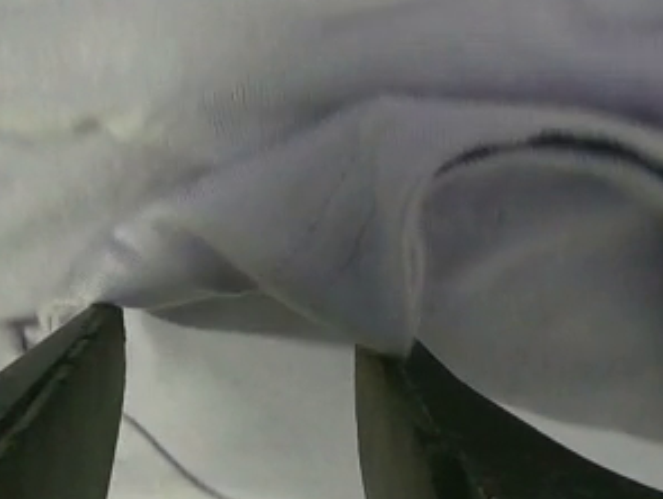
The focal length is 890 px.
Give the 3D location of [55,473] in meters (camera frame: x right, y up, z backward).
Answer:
(-0.032, -0.026, -0.102)

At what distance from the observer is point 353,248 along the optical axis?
5.32 inches

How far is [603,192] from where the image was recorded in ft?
0.423

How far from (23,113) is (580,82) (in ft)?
0.289

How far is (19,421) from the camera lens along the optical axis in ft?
0.298

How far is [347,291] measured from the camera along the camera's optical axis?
0.138 metres

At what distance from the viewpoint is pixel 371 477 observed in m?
0.126

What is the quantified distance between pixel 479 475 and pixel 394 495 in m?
0.026

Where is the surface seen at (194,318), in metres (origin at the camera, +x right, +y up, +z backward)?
(-0.025, -0.012, -0.159)

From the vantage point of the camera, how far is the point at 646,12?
12.0 cm

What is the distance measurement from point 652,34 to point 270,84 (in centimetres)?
5.4

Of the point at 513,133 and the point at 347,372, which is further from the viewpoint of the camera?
the point at 347,372

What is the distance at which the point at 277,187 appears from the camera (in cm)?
13.6

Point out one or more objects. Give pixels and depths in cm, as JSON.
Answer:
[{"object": "cloth", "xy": [273, 243], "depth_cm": 13.7}]

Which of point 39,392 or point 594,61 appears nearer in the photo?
point 39,392

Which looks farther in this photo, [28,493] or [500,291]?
[500,291]

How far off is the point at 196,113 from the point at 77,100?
0.067 feet

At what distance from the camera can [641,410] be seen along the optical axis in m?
0.149
